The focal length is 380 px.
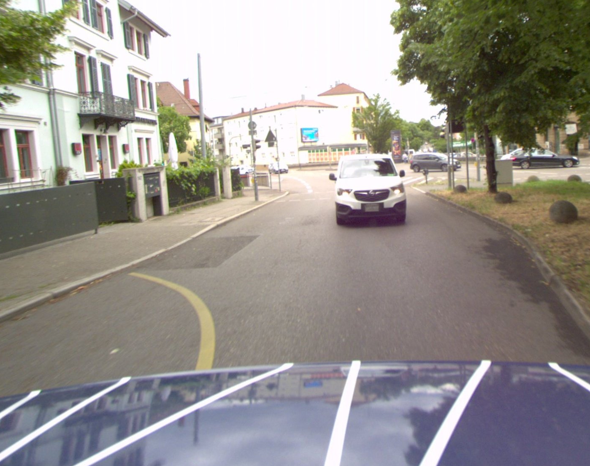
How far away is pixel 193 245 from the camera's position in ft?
32.2

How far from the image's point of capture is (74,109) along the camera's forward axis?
56.7ft

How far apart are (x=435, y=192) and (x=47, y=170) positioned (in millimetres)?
15089

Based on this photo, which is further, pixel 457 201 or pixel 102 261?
pixel 457 201

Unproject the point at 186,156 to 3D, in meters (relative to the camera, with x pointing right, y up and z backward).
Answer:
(-15.44, 11.49, -59.16)

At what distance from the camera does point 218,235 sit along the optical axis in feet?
35.6

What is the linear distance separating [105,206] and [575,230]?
39.1 ft

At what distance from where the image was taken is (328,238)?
8811 millimetres

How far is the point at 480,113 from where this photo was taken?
9686 mm

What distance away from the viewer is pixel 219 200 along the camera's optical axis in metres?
18.6

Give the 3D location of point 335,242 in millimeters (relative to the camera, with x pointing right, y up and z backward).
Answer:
(943, -192, -8370)

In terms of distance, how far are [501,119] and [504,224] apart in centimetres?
298

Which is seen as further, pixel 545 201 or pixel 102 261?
pixel 545 201

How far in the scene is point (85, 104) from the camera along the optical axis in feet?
59.0

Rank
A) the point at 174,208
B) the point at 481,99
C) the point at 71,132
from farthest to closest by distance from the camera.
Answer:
the point at 71,132, the point at 174,208, the point at 481,99

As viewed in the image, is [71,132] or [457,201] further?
[71,132]

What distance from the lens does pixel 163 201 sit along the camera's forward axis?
44.8ft

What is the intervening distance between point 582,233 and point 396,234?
12.1 ft

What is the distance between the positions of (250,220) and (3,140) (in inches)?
339

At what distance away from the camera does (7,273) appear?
7821 millimetres

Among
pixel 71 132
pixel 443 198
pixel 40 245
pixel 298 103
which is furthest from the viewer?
pixel 298 103

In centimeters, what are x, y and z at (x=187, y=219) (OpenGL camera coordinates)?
(-341, 53, -1364)

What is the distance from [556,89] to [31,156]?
58.3ft
